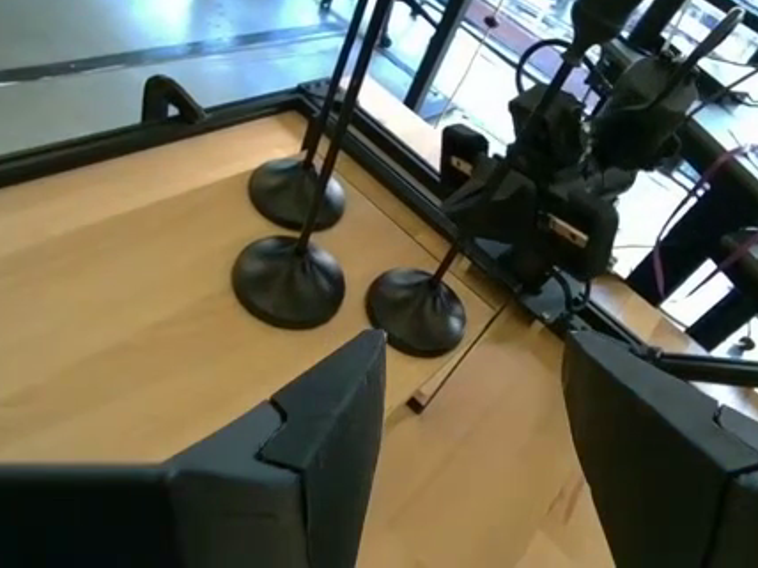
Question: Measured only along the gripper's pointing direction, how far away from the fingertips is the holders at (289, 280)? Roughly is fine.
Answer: 213 mm

